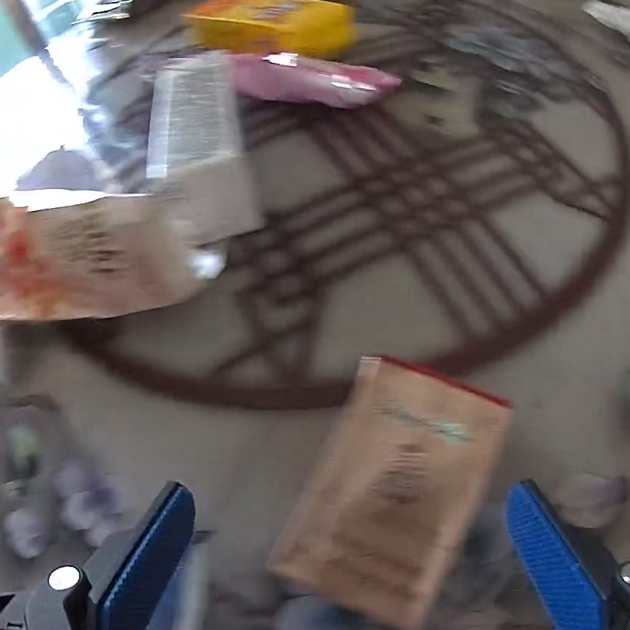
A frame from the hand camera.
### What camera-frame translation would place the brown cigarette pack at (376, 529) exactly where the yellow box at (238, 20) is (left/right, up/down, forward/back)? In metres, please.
0.091 m to the left, 0.308 m up and 0.097 m forward

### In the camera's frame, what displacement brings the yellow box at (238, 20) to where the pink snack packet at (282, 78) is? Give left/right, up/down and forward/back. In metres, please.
0.043 m to the right, 0.087 m down and 0.028 m back

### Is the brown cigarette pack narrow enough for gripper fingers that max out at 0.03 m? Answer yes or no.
no

